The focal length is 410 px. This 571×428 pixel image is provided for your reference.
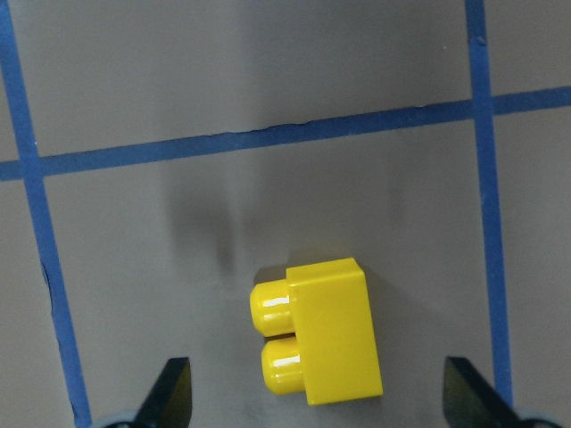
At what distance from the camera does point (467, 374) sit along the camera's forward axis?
130mm

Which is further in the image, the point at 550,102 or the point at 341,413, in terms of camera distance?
the point at 341,413

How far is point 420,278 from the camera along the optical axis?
22.5 centimetres

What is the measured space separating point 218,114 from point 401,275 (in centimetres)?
13.0

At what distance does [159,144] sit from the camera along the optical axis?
0.21 meters

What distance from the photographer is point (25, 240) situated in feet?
0.72

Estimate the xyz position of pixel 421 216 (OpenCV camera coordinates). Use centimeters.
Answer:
(7.1, 0.0, 22.0)

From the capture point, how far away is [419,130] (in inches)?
8.46

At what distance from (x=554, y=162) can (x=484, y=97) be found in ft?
0.17

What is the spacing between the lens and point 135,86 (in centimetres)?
21.0

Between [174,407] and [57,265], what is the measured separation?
135 millimetres

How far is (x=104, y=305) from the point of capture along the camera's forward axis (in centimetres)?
22.4

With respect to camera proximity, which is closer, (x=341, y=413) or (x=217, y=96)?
(x=217, y=96)

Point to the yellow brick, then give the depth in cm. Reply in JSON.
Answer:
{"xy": [335, 330], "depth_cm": 19.7}

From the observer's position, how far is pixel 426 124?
0.21 m

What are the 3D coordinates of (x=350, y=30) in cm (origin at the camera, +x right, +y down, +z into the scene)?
(3.1, -9.4, 20.9)

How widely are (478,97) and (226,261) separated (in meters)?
0.16

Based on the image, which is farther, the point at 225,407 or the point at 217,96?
the point at 225,407
